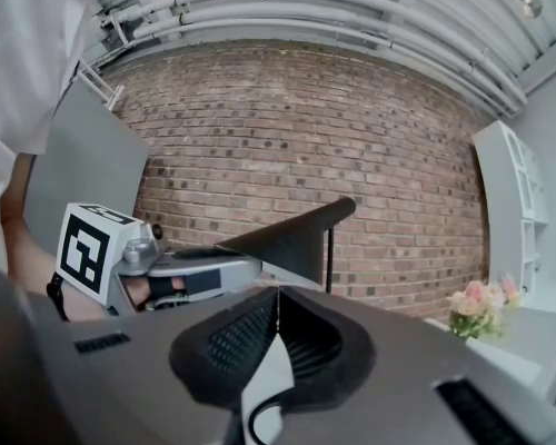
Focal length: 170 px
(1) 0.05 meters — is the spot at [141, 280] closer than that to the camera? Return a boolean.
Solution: false
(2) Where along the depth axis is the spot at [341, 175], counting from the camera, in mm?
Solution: 746 millimeters
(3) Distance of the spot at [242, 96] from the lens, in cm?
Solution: 77.6 centimeters
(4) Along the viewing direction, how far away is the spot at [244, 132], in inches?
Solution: 29.8 inches
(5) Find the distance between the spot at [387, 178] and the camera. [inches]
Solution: 29.5 inches
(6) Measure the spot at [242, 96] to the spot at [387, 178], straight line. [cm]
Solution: 91.3 centimeters
